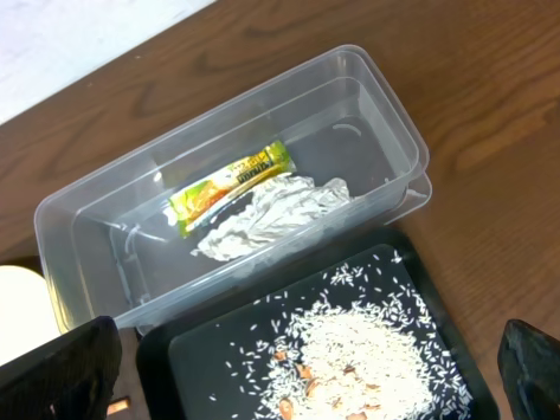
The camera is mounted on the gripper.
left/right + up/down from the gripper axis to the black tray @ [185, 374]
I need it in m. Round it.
Left 0.12 metres / down 0.23 metres

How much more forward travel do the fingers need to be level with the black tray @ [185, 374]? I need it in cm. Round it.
20 centimetres

